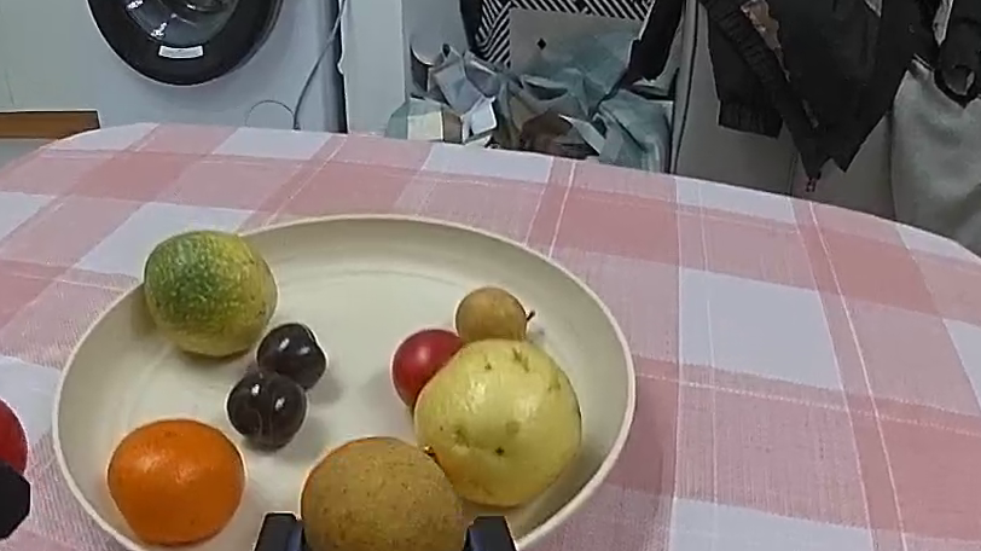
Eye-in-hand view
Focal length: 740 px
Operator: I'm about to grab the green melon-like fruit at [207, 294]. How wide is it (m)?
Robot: around 0.05m
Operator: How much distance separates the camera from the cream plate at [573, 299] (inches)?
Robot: around 10in
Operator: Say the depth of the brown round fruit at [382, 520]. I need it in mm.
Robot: around 102mm
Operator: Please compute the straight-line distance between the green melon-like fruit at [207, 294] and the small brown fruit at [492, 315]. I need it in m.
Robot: around 0.10m
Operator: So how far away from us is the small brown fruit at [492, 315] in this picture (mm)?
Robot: around 259mm
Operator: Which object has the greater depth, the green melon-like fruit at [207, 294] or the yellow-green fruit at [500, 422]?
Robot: the green melon-like fruit
